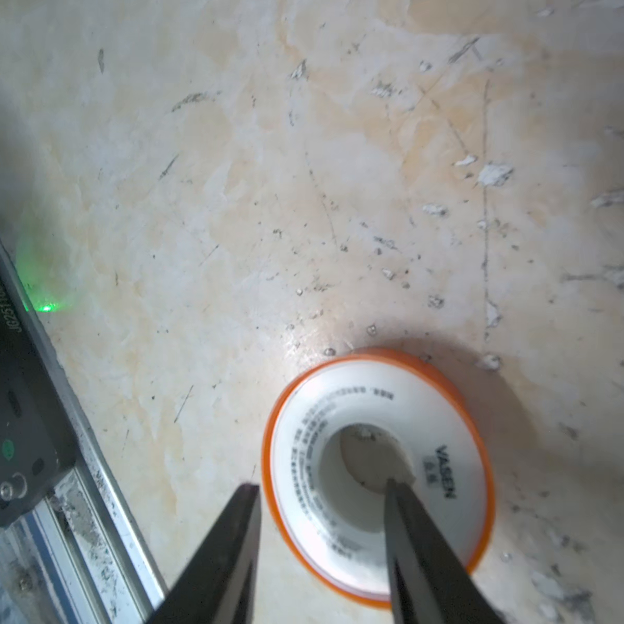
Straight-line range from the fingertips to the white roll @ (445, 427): 4 cm.
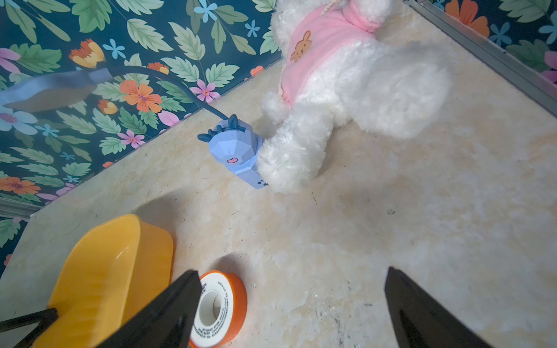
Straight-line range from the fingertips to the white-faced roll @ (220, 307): 19 cm.
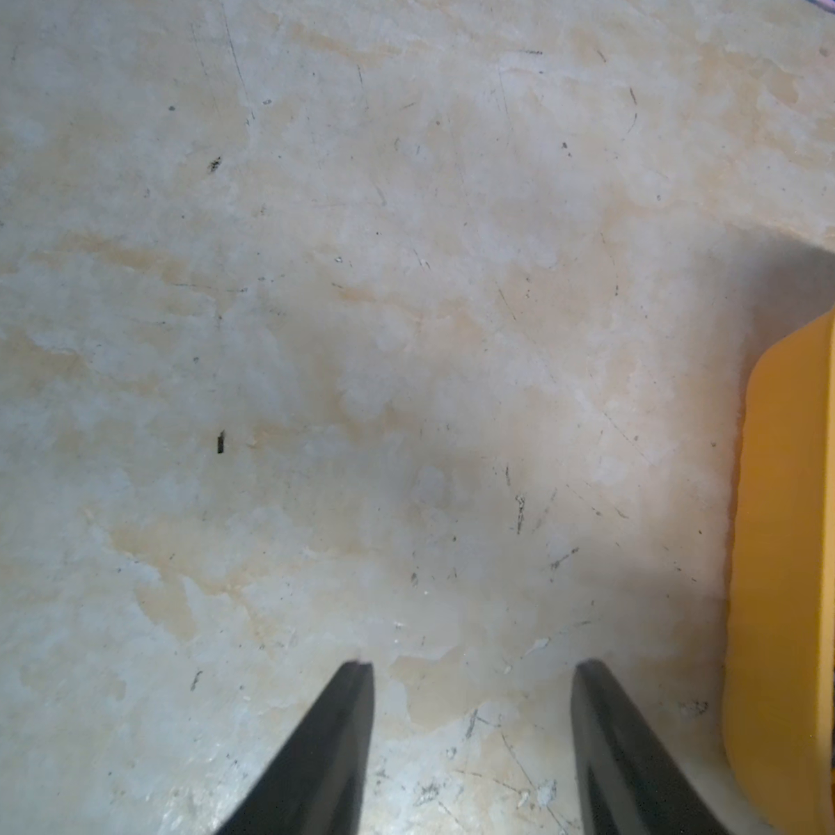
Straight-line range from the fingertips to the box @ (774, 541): 16 cm.
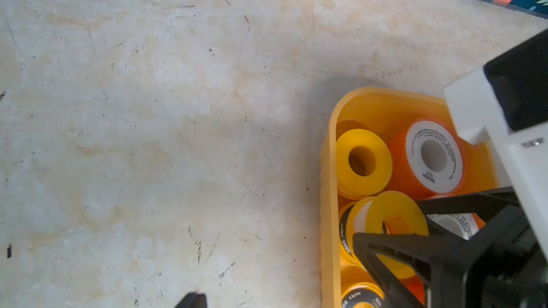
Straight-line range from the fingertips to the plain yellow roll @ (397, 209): 13 cm.
